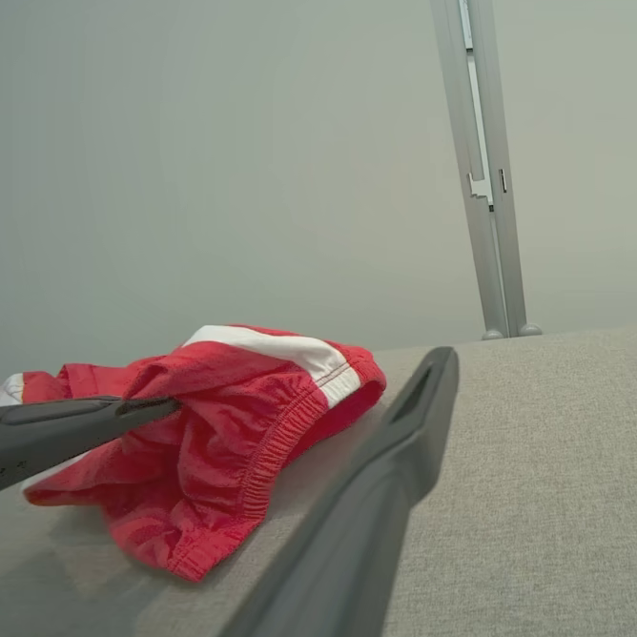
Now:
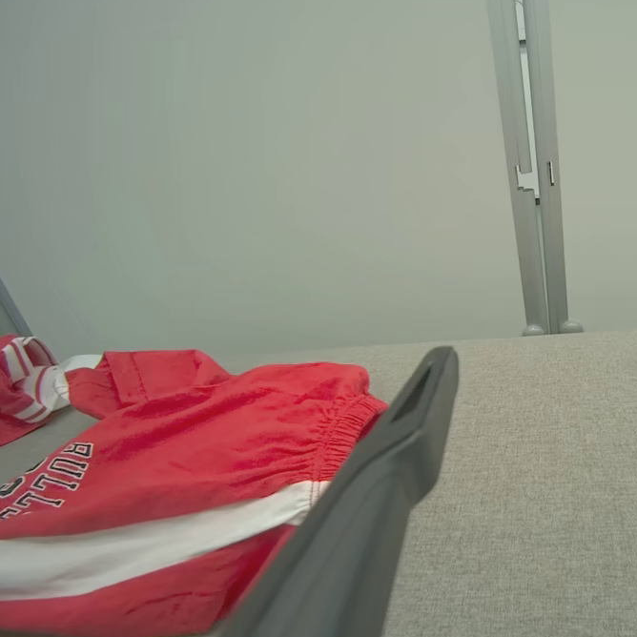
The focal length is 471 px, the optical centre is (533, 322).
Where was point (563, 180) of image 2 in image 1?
[515, 188]
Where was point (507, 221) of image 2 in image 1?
[462, 228]
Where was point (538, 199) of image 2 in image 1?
[492, 206]
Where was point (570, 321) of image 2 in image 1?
[529, 325]
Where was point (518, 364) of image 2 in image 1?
[470, 368]
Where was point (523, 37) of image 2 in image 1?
[469, 45]
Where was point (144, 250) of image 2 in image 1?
[86, 265]
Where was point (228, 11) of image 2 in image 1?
[169, 21]
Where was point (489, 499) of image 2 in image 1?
[438, 499]
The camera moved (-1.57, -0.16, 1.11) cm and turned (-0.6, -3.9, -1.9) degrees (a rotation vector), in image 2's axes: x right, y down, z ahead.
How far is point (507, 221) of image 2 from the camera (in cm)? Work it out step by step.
In image 1: (462, 228)
Lens distortion: small
Without the rotation = (462, 228) rotated by (0.6, 3.9, 1.9) degrees = (498, 222)
Parallax in x = 498 − 507 = -9 px, too small to triangulate
Estimated depth ≈ 72.8 cm
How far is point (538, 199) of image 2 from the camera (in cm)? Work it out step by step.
In image 1: (492, 206)
Lens distortion: small
Without the rotation = (492, 206) rotated by (0.6, 3.9, 1.9) degrees = (528, 200)
Parallax in x = 528 − 538 = -10 px
Pixels from centre = 528 − 533 = -5 px
Depth = (focal length × move right − pixels from centre × move ahead) ÷ parallax = (471 × (-1.57) − (-5) × 1.11) ÷ (-10) = (-739.47 − (-5.55)) ÷ (-10) = -733.92 ÷ (-10) = 73.4 cm
